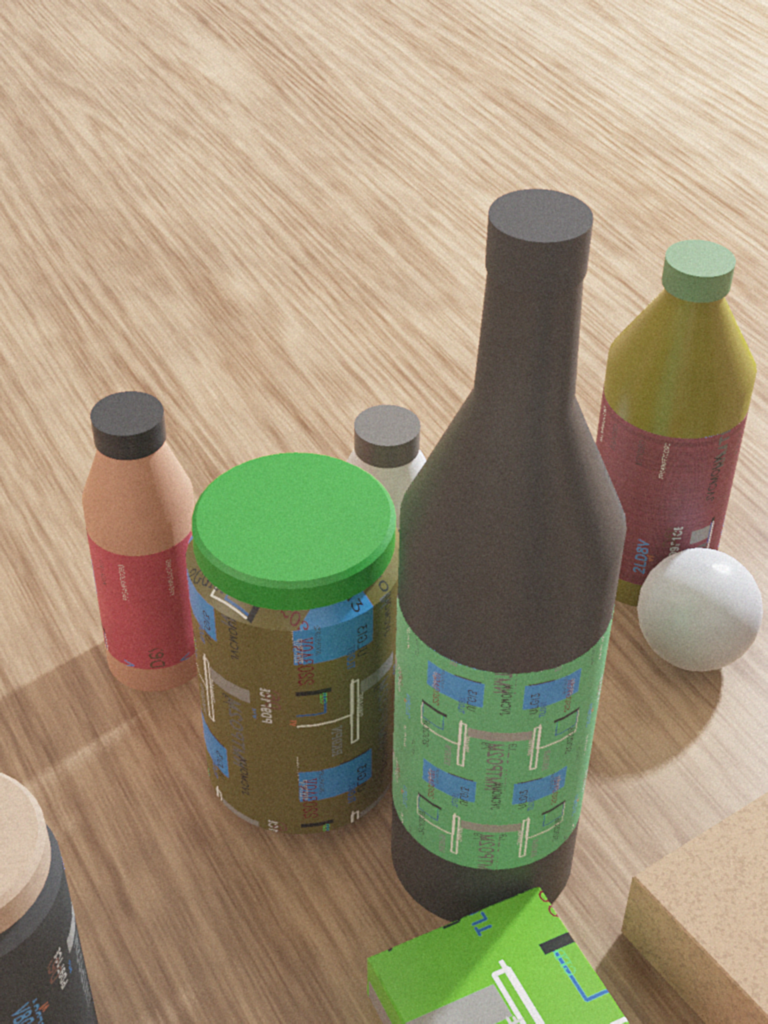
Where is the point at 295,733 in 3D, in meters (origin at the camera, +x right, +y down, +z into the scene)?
(-0.034, 0.086, 0.575)

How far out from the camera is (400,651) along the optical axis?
0.526m

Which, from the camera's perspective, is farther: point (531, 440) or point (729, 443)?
point (729, 443)

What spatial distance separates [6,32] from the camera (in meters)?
1.223

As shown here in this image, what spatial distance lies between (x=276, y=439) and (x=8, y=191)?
1.108 feet

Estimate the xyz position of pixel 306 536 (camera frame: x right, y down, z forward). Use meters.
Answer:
(-0.029, 0.009, 0.546)

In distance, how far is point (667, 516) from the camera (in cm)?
68.8

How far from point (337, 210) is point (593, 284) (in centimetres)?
18.8

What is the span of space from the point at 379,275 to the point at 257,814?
43.9cm

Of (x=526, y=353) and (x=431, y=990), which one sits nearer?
(x=526, y=353)

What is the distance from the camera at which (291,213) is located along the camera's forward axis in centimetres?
100.9

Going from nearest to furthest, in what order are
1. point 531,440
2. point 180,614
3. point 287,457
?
point 531,440, point 287,457, point 180,614

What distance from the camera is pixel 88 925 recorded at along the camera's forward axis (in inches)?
23.26

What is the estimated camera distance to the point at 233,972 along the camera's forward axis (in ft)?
1.889

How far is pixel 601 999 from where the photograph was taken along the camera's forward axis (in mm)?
540

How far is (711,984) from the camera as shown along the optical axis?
54.7 centimetres

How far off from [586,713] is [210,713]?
0.158 meters
